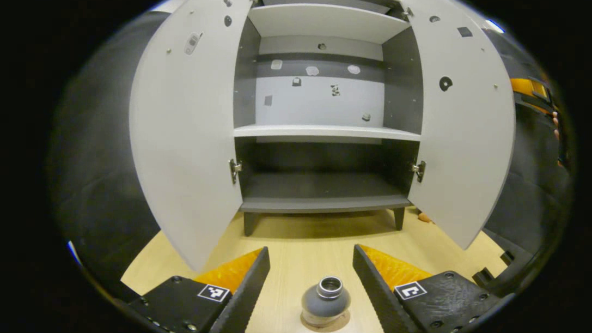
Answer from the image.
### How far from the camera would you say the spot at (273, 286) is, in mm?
283 millimetres from the camera.

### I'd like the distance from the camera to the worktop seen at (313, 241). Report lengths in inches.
The depth is 16.6 inches.

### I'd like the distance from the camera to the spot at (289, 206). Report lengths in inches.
15.3 inches.

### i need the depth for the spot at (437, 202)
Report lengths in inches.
10.7 inches, roughly.

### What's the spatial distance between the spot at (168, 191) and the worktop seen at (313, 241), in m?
The distance is about 0.379 metres.

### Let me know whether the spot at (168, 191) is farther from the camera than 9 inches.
no

